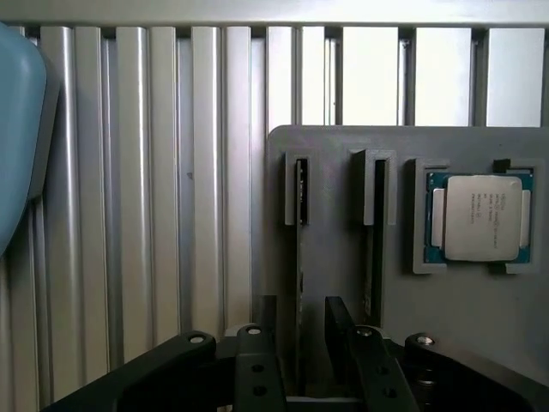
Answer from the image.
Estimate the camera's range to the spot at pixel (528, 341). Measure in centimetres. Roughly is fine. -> 18
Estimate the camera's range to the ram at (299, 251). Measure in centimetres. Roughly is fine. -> 16
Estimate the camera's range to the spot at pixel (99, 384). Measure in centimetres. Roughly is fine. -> 8
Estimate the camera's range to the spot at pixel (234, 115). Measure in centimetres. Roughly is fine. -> 18
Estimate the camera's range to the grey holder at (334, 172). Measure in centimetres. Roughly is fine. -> 18
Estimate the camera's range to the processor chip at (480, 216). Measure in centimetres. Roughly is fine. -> 16
